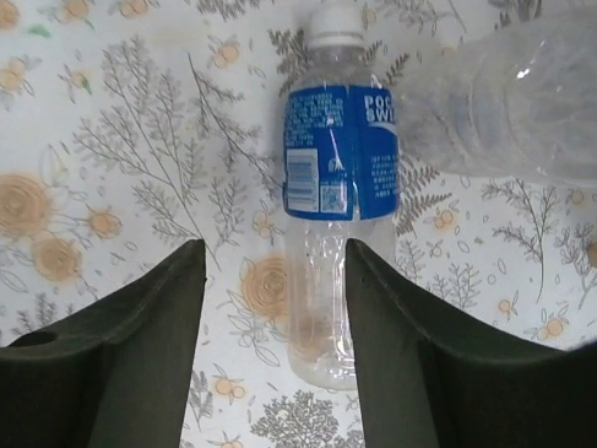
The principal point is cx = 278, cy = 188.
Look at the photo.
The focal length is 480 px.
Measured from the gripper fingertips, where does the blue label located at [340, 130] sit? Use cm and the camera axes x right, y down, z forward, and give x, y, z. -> (3.2, -4.8, 9.0)
